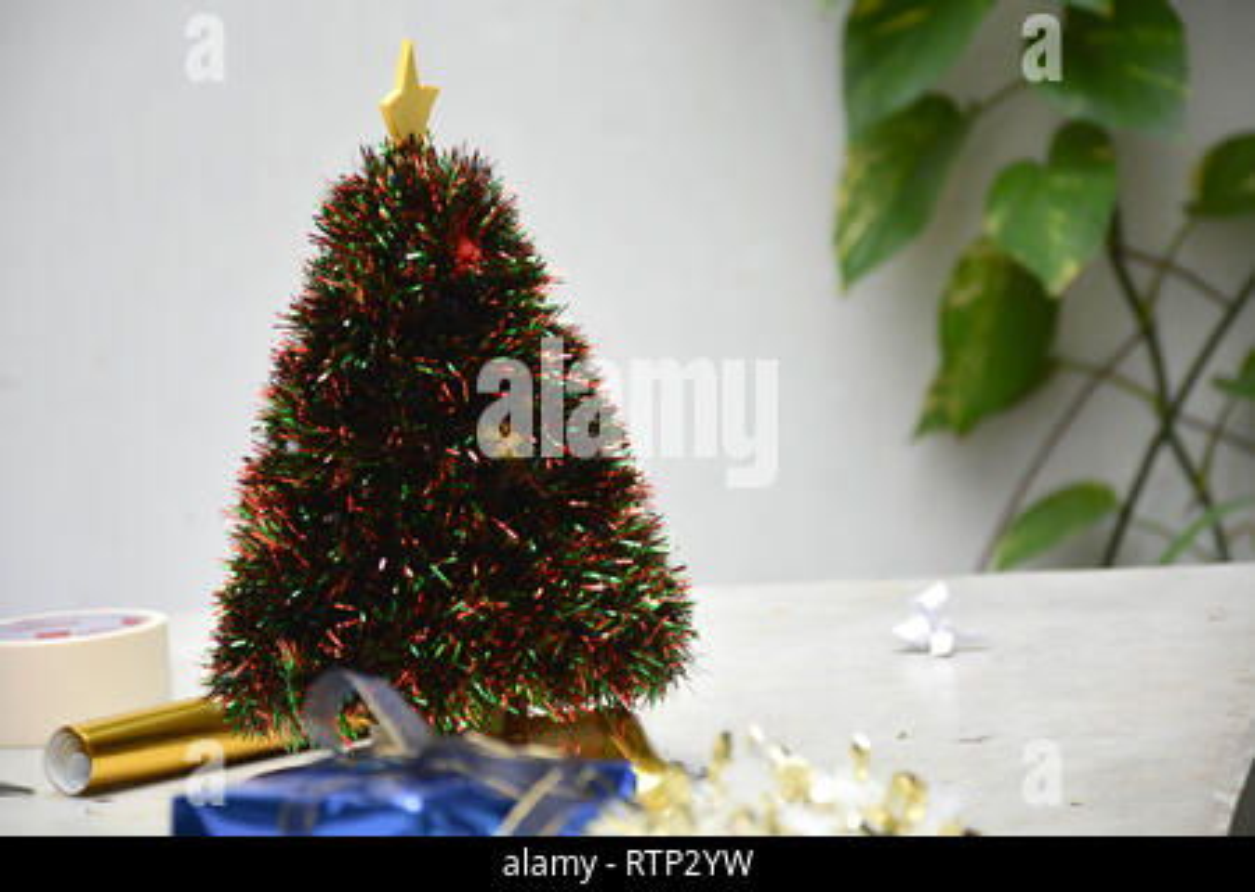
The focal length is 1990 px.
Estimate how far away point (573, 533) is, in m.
0.803
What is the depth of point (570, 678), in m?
0.796
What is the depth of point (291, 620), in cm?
79.1
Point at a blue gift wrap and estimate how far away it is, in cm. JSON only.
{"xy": [414, 795], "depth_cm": 69.6}
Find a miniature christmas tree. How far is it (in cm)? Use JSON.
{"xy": [433, 478], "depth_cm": 79.0}
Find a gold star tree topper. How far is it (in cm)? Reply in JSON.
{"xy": [408, 101], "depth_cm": 84.6}
